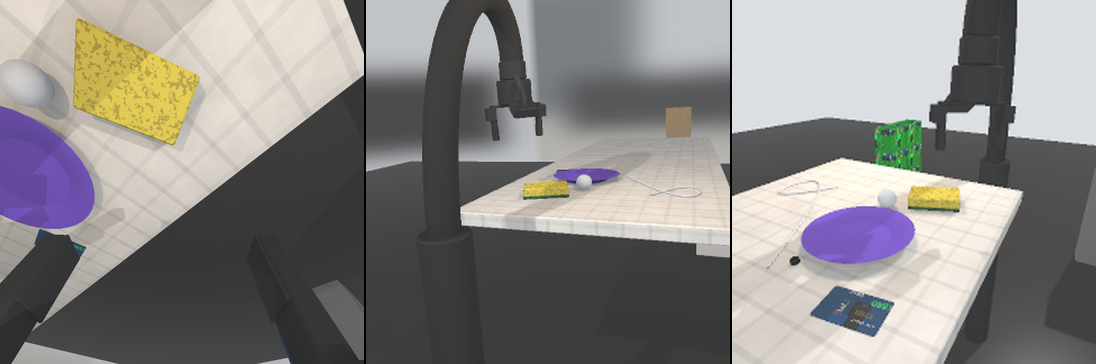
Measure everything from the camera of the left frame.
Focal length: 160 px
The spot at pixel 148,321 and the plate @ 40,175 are 111 in apart.
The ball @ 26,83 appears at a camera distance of 6 in.
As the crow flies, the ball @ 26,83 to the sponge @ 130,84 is 3 in.
